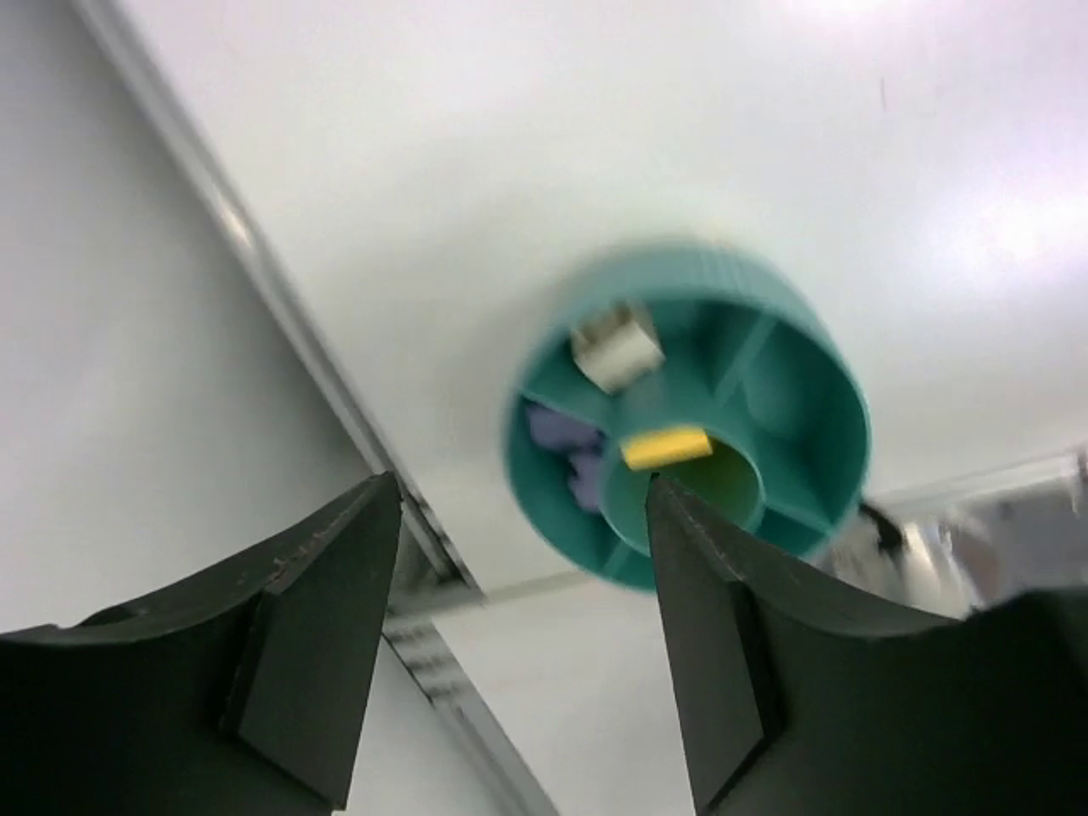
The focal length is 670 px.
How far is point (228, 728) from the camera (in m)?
0.073
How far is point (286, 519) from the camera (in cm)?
43.2
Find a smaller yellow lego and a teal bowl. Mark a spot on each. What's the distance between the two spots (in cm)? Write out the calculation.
Smaller yellow lego: at (682, 442), depth ≈ 24.4 cm
Teal bowl: at (794, 386), depth ≈ 32.2 cm
Difference in the image plane ≈ 7.4 cm
Depth difference = 32.2 − 24.4 = 7.8 cm
Straight-line distance = √(difference in the image plane² + depth difference²) = √(7.4² + 7.8²) = 10.8 cm
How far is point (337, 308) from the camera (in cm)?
36.8
